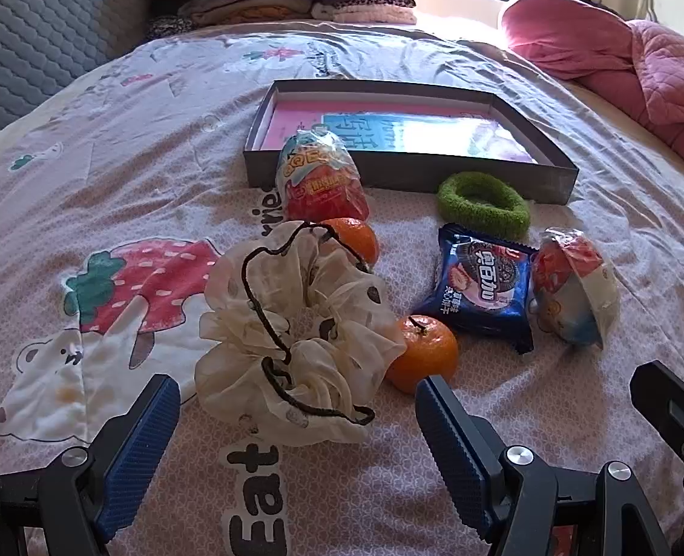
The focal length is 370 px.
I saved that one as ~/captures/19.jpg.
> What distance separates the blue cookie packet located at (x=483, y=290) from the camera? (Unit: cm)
19.2 cm
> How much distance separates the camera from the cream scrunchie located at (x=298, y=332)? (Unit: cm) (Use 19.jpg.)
16.0 cm
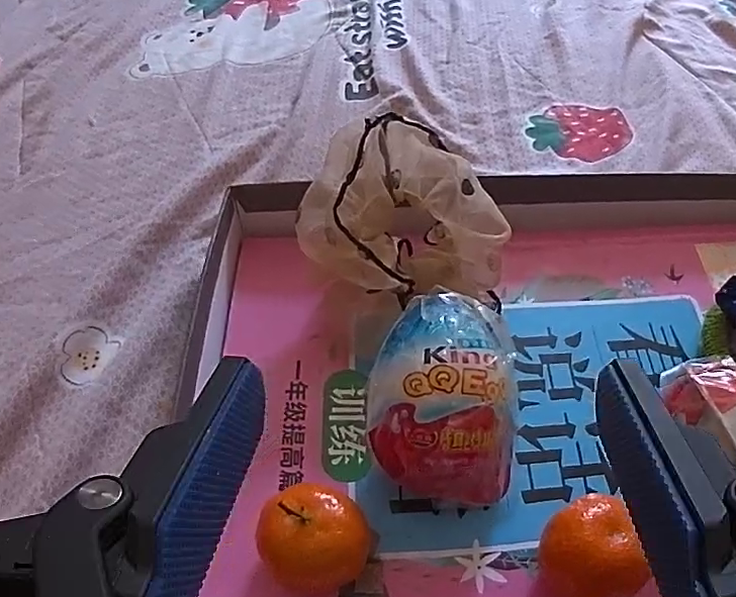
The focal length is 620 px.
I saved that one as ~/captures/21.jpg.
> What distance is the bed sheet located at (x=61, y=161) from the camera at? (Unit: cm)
35.4 cm
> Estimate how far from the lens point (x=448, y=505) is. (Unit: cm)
22.4 cm
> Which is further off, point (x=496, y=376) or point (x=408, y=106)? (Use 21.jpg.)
Point (x=408, y=106)
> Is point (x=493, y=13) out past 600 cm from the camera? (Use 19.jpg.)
No
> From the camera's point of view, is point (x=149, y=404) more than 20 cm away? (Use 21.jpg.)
Yes
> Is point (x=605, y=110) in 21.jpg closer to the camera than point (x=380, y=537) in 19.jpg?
No
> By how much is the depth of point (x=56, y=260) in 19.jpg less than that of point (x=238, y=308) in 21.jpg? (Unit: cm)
8.1 cm
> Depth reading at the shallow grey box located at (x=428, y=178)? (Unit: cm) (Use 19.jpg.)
29.1 cm
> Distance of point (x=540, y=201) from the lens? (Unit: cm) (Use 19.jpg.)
30.8 cm
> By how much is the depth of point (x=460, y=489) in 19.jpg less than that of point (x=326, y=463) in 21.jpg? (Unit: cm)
16.6 cm
